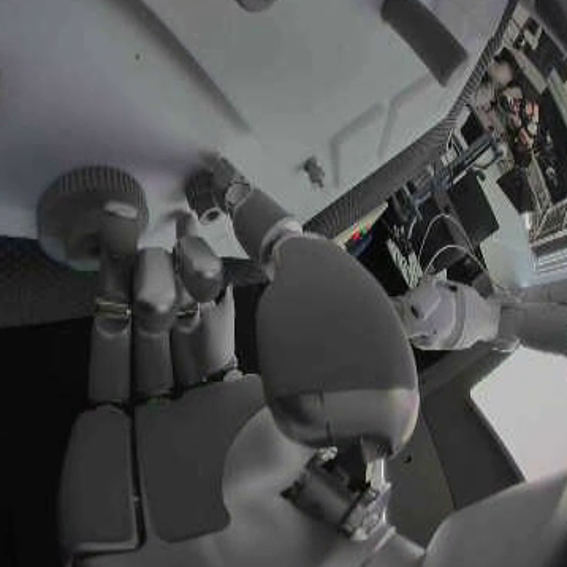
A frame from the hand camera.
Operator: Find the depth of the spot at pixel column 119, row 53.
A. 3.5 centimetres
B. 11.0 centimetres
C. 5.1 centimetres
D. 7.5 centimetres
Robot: A.
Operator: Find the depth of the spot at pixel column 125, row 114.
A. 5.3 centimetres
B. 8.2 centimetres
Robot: A.
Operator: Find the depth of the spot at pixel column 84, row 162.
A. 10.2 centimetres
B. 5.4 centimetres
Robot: B.
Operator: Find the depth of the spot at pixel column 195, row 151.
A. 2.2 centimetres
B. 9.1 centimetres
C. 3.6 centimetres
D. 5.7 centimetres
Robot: B.
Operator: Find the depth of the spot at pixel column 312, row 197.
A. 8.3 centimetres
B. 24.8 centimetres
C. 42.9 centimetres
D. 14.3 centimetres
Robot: B.
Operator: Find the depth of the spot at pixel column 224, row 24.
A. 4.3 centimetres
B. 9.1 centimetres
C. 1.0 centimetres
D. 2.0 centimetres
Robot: A.
